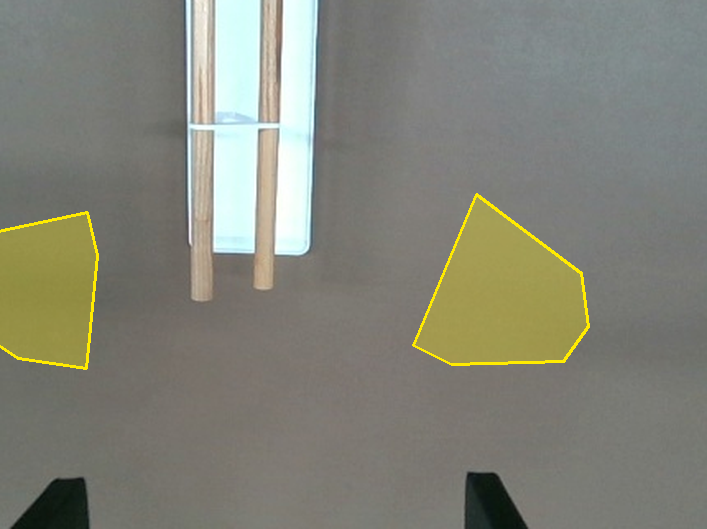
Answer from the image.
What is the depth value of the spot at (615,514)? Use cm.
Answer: 65.5 centimetres
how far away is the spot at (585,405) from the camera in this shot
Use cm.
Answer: 61.9 centimetres
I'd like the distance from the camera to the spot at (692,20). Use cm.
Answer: 52.9 centimetres
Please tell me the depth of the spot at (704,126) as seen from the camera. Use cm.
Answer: 55.3 centimetres
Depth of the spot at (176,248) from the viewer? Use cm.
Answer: 55.4 centimetres
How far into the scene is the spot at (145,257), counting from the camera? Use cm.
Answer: 55.5 centimetres
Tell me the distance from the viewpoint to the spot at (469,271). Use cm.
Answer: 57.7 centimetres
